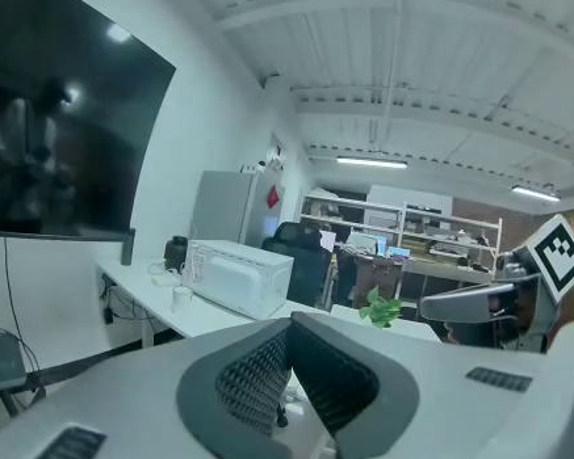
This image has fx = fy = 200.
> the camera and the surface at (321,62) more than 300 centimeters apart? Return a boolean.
false
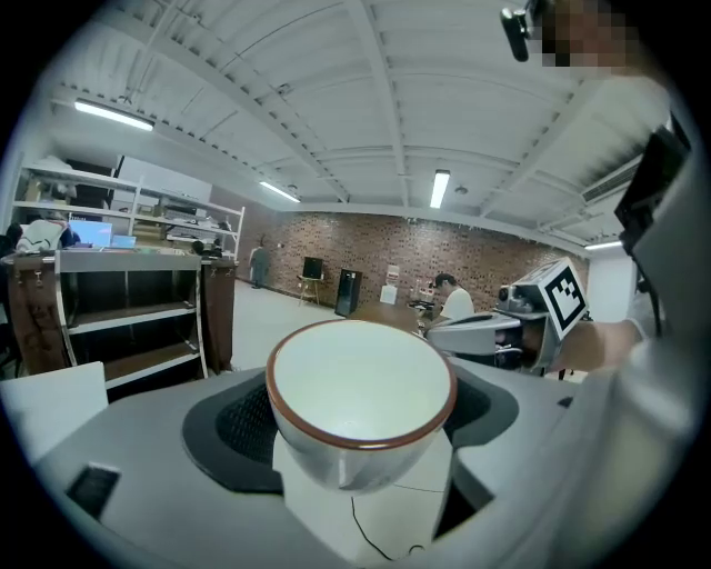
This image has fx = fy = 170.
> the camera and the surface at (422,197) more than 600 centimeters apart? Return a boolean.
false
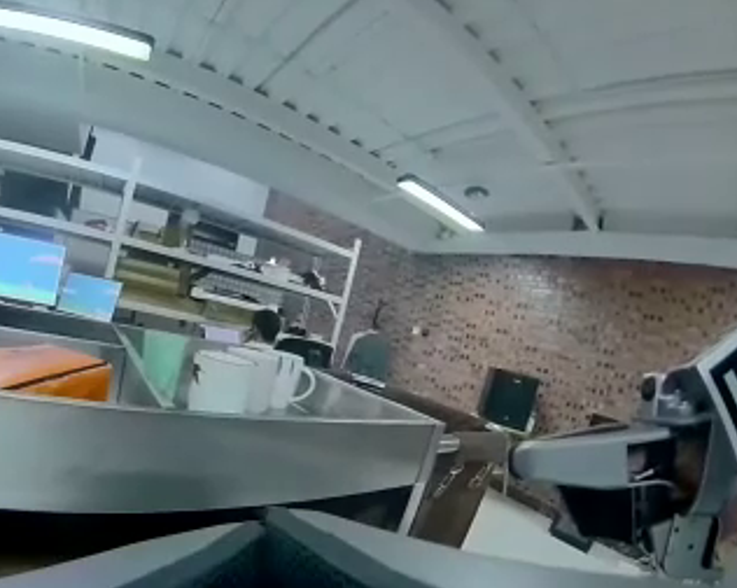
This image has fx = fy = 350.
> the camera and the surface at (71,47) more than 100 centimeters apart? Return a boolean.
true
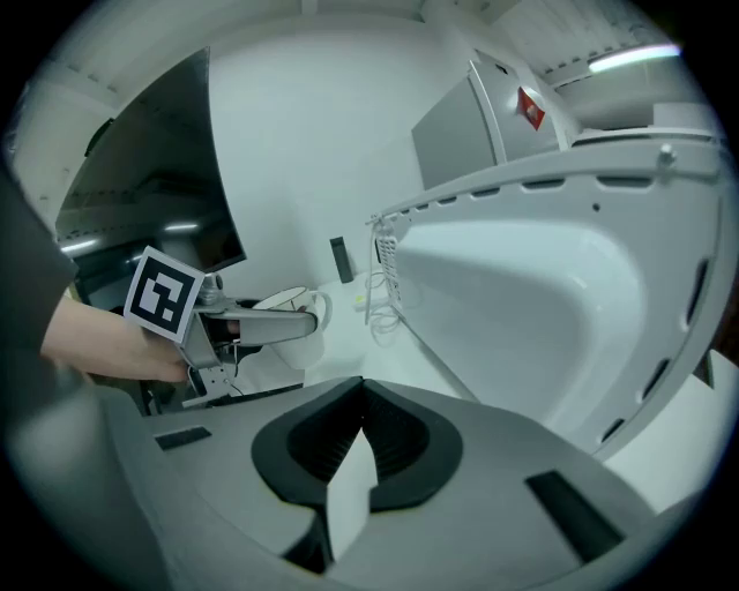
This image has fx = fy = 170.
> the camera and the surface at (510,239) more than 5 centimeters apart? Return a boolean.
true
